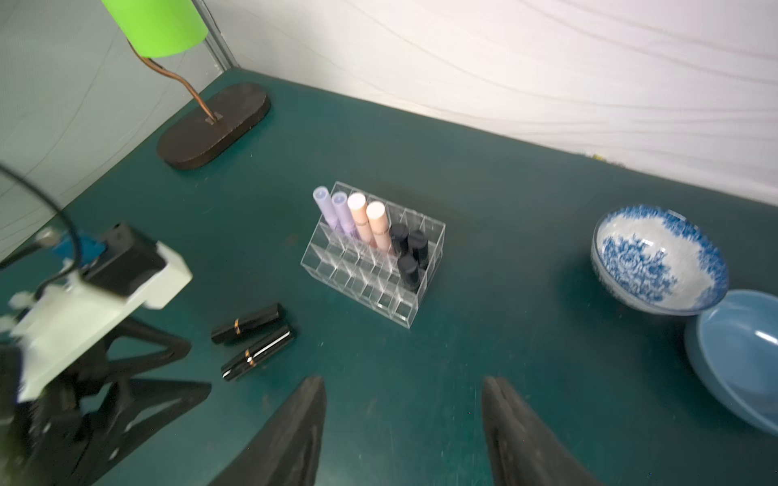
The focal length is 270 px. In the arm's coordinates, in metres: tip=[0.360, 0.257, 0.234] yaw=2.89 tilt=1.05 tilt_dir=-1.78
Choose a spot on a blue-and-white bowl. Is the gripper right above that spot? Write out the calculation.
Blue-and-white bowl: at (657, 261)
Where the gripper would land: (414, 418)
Offset right in the picture ≈ 0.277 m
Offset up in the picture ≈ 0.140 m
Picture right, in the arm's axes = (cos(yaw), sin(yaw)) = (cos(2.89), sin(2.89)) = (-0.969, 0.249)
Picture up, in the arm's axes = (-sin(yaw), cos(yaw)) = (-0.249, -0.969)
Move = offset right × picture right + offset up × picture up = 0.277 × (-0.969, 0.249) + 0.140 × (-0.249, -0.969) = (-0.303, -0.067) m
New position = tip + move = (0.360, 0.257) + (-0.303, -0.067) = (0.057, 0.190) m
Distance to move = √((-0.303)² + (-0.067)²) = 0.310 m
Lined up (within 0.02 m)? 0.310 ≥ 0.02, so no
